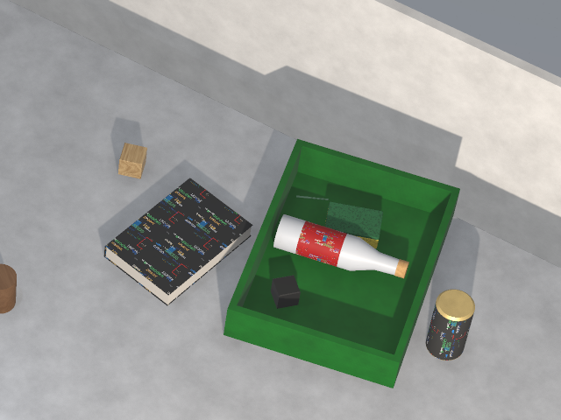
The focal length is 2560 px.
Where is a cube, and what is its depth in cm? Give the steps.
Pixel: (285, 291)
Opposite edges: (283, 277), (288, 306)
Size in the image = √((288 − 283)² + (306 − 277)²) = 29 px
Real size ≈ 5.0 cm
Distance from the camera = focal length × real size / size in the image = 2560 × 5.0 / 29 = 441.4 cm
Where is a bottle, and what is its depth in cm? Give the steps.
Pixel: (334, 248)
Opposite edges: (277, 230), (406, 270)
Size in the image = √((406 − 277)² + (270 − 230)²) = 135 px
Real size ≈ 23.2 cm
Distance from the camera = focal length × real size / size in the image = 2560 × 23.2 / 135 = 439.9 cm
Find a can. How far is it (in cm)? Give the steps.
Pixel: (450, 325)
Opposite edges: (431, 319), (468, 330)
Size in the image = √((468 − 431)² + (330 − 319)²) = 39 px
Real size ≈ 6.4 cm
Distance from the camera = focal length × real size / size in the image = 2560 × 6.4 / 39 = 420.1 cm
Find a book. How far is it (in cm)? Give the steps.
Pixel: (178, 241)
Opposite edges: (151, 209), (205, 273)
Size in the image = √((205 − 151)² + (273 − 209)²) = 84 px
Real size ≈ 15.3 cm
Distance from the camera = focal length × real size / size in the image = 2560 × 15.3 / 84 = 466.3 cm
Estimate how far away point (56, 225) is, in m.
4.432
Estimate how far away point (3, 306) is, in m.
4.288
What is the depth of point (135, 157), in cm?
449.2
